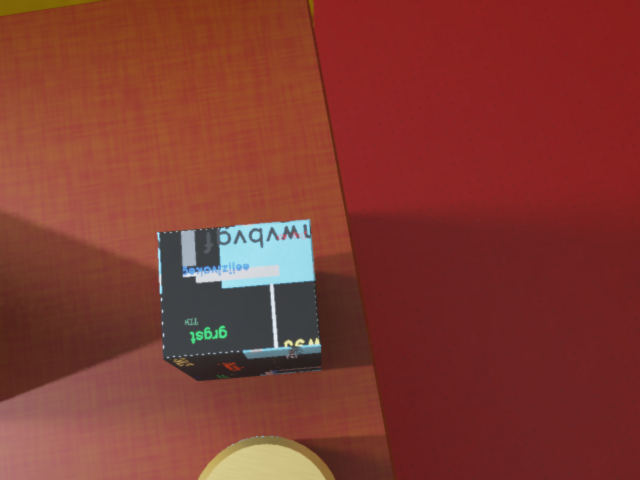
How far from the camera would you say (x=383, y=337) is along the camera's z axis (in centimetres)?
132.9

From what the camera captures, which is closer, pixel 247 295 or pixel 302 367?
pixel 247 295

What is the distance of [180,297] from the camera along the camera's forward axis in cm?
42.9

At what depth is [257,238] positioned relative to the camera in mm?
436

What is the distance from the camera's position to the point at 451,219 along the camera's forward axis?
4.508 feet

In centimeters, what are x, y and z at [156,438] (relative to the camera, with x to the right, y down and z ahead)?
(-9.9, 12.0, 53.2)

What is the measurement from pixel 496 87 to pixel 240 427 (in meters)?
1.022

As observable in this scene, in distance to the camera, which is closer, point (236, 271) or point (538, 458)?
point (236, 271)

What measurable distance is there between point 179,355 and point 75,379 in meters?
0.148

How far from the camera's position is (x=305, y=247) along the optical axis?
435 mm

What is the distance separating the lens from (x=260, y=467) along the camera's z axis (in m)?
0.421

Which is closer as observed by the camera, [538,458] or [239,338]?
[239,338]

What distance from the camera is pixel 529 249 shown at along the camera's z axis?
1.362m

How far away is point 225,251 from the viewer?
0.435 m

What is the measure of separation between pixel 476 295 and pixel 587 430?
255 millimetres

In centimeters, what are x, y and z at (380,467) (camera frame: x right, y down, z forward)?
(3.6, 13.7, 52.7)

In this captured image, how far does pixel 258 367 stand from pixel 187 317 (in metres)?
0.080
